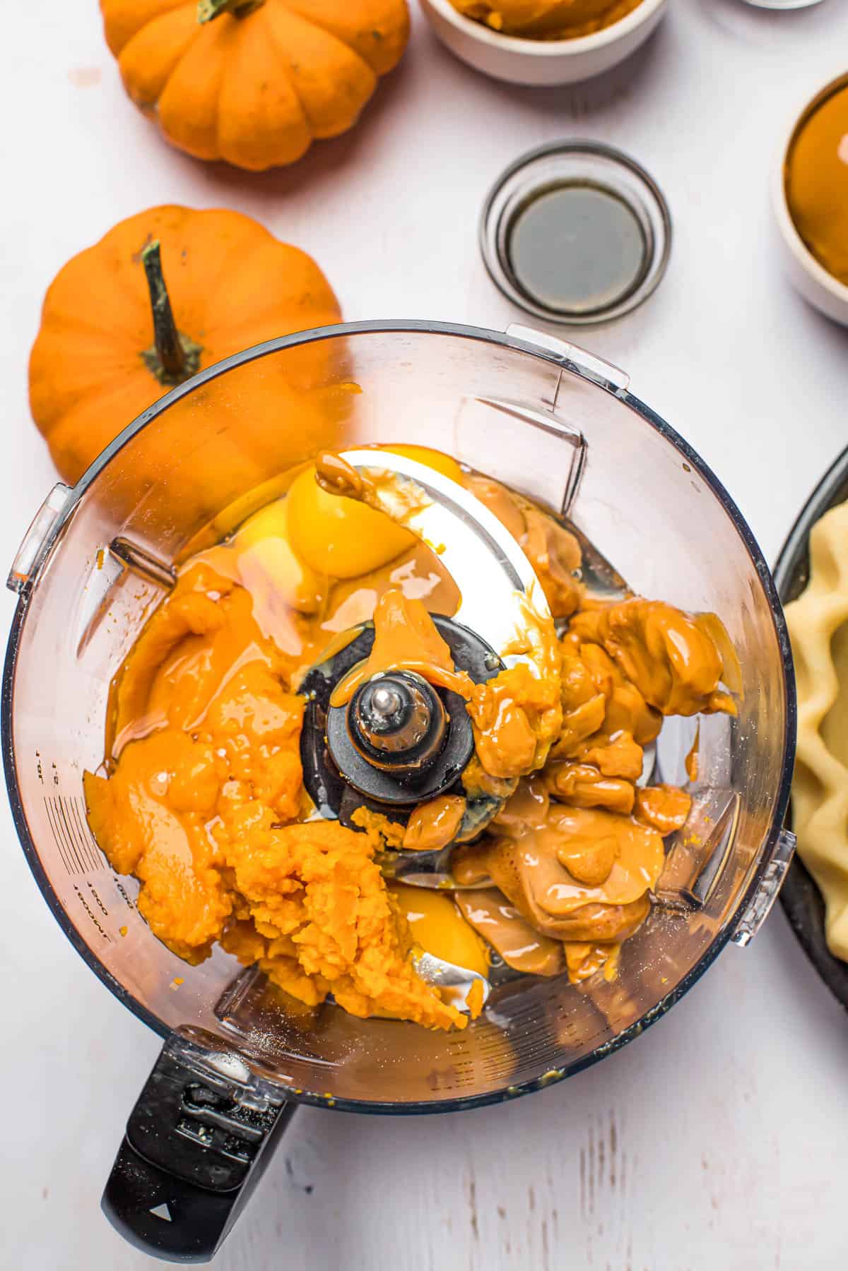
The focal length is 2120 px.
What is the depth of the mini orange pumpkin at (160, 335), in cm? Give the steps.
Edge pixels: (33, 422), (307, 255)
Actual size ≈ 9.9 cm
Size in the image = √((307 - 33)² + (422 - 255)²) = 321 px
Distance from the camera = focal length · actual size / size in the image = 2120 · 9.9 / 321 = 65.4 cm
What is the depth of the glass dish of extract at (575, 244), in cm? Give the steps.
Edge pixels: (479, 233), (672, 233)
Actual size ≈ 6.2 cm
Size in the image = 672 - 479 = 193 px
Distance from the camera = focal length · actual size / size in the image = 2120 · 6.2 / 193 = 68.1 cm
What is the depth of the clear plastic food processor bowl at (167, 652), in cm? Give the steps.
Edge pixels: (0, 716), (794, 716)
Actual size ≈ 22.4 cm
Size in the image = 794 - 0 = 794 px
Distance from the camera = focal length · actual size / size in the image = 2120 · 22.4 / 794 = 59.8 cm
